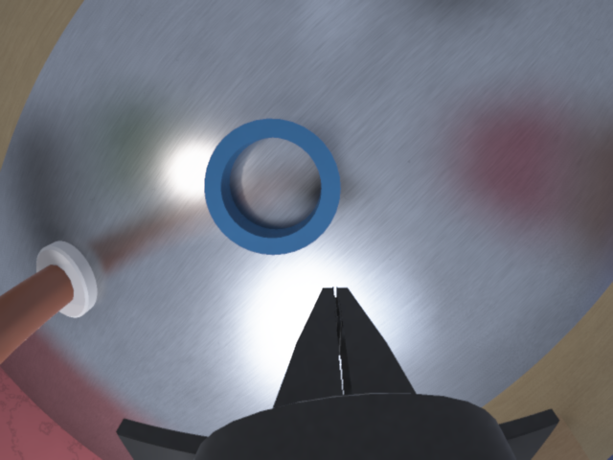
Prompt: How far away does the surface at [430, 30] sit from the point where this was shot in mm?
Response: 205 millimetres

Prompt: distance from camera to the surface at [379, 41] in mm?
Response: 211 millimetres

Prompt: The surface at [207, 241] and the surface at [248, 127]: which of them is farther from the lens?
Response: The surface at [207, 241]

